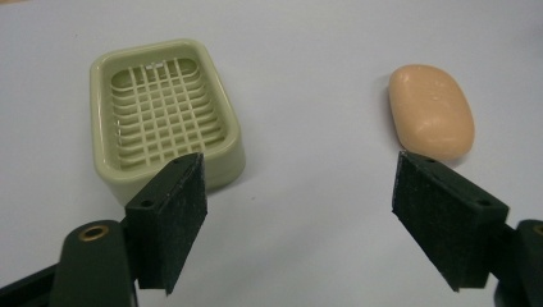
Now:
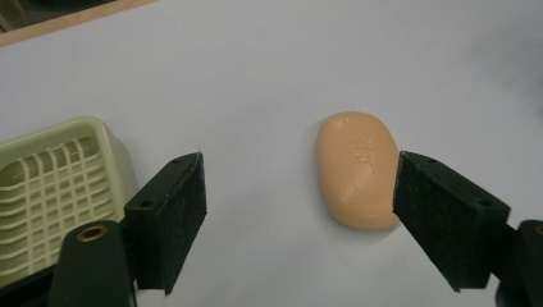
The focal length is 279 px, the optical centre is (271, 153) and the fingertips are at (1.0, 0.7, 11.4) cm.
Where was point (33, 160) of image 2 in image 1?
[140, 70]
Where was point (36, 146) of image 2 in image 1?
[144, 58]
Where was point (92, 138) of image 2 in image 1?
[193, 61]
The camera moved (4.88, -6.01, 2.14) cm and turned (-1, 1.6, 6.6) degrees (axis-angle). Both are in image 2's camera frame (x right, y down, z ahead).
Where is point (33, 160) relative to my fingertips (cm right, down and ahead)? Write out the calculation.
Same point in image 1: (140, 70)
Lens distortion: small
Without the rotation = (140, 70) rotated by (1, -1.6, -6.6) degrees = (121, 80)
Shift in x = 121 − 33 = 88 px
Pixels from centre = 121 − 271 = -150 px
Depth = (focal length × move right − pixels from centre × move ahead) ÷ shift = (279 × 4.88 − (-150) × 2.14) ÷ 88 = (1361.52 − (-321)) ÷ 88 = 1682.52 ÷ 88 = 19.1 cm
Right of the camera ≈ -16.5 cm
Down from the camera ≈ 0.5 cm
Offset = (right, down, depth) − fingertips = (-16.5, 0.5, 19.1) − (1.0, 0.7, 11.4) = (-17.5, -0.2, 7.7) cm
Between the fingers? no
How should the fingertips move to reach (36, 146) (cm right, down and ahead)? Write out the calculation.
Same point in image 1: (144, 58)
Lens distortion: small
Without the rotation = (144, 58) rotated by (1, -1.6, -6.6) degrees = (123, 67)
Shift in x = 123 − 36 = 87 px
Pixels from centre = 123 − 271 = -148 px
Depth = (focal length × move right − pixels from centre × move ahead) ÷ shift = (279 × 4.88 − (-148) × 2.14) ÷ 87 = (1361.52 − (-316.72)) ÷ 87 = 1678.24 ÷ 87 = 19.3 cm
Right of the camera ≈ -16.5 cm
Down from the camera ≈ -0.5 cm
Offset = (right, down, depth) − fingertips = (-16.5, -0.5, 19.3) − (1.0, 0.7, 11.4) = (-17.5, -1.2, 7.9) cm
Between the fingers? no
